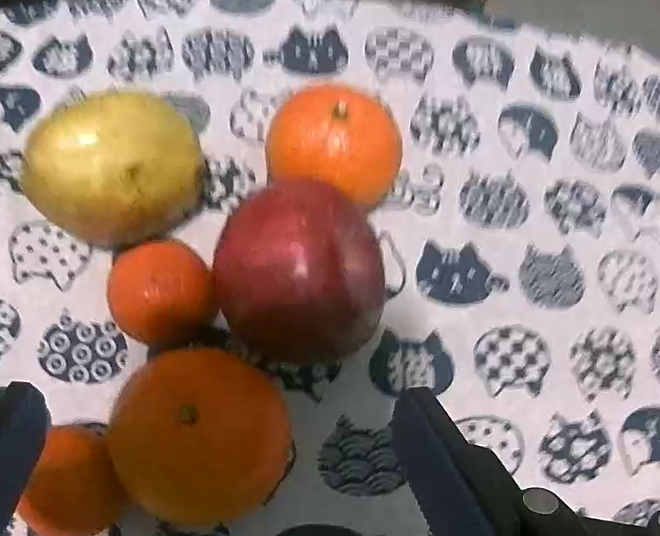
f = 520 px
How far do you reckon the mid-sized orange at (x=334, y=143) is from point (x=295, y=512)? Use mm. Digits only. 152
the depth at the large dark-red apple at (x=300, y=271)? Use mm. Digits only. 177
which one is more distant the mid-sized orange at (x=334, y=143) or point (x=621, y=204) point (x=621, y=204)
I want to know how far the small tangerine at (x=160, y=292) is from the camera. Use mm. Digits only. 190
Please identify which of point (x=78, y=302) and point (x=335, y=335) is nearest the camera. point (x=335, y=335)
